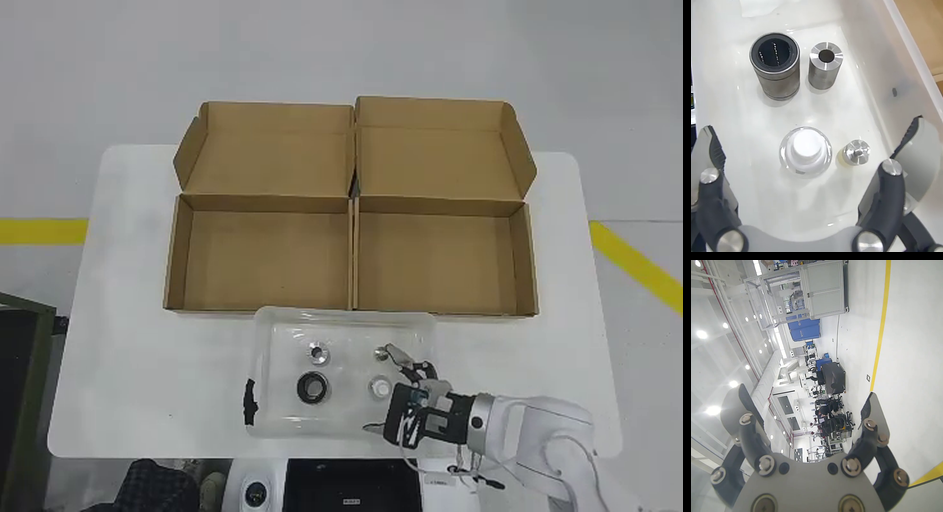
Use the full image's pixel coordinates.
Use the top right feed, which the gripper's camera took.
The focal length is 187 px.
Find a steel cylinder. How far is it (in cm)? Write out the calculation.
Pixel: (826, 65)
Edges: (809, 60), (838, 71)
Size in pixels = sqrt((838 - 809)^2 + (71 - 60)^2) = 31 px
Actual size ≈ 3.5 cm
Depth = focal length * actual size / size in pixels = 187 * 3.5 / 31 = 21.1 cm
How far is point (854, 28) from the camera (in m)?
0.26
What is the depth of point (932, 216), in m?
0.17
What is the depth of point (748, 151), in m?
0.23
